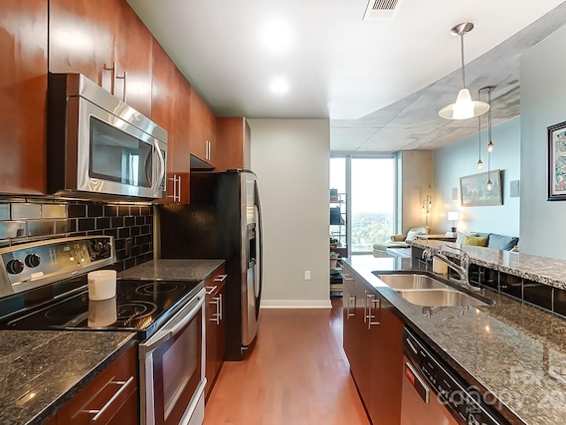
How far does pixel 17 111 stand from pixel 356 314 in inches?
79.4

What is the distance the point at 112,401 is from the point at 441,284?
176cm

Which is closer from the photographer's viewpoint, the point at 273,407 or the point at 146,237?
the point at 273,407

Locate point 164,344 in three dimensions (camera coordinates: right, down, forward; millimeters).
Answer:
(-488, 549, 1266)

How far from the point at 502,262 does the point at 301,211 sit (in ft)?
8.67

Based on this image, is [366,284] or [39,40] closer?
[39,40]

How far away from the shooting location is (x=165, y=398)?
51.1 inches

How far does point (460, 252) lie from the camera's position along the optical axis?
181 cm

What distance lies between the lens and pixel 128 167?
1484 mm

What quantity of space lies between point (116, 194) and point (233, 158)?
2.23m

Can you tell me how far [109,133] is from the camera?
1312 millimetres

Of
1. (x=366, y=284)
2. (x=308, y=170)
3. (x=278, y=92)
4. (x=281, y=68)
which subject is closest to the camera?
(x=366, y=284)

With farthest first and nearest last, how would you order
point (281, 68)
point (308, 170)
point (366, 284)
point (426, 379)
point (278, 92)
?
1. point (308, 170)
2. point (278, 92)
3. point (281, 68)
4. point (366, 284)
5. point (426, 379)

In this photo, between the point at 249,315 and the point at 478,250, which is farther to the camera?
the point at 249,315

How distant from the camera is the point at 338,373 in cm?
241

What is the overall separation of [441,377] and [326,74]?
238 cm

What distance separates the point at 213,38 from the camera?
6.81 feet

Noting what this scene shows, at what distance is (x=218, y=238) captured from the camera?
2.60 metres

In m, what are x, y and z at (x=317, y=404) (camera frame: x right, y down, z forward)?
(0.24, 1.31, 2.05)

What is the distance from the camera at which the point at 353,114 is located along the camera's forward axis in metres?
3.79

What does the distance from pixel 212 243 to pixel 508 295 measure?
2.09 m

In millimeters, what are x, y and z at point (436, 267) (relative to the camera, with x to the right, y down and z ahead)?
(1064, 379, 2037)

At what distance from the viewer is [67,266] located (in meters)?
1.48
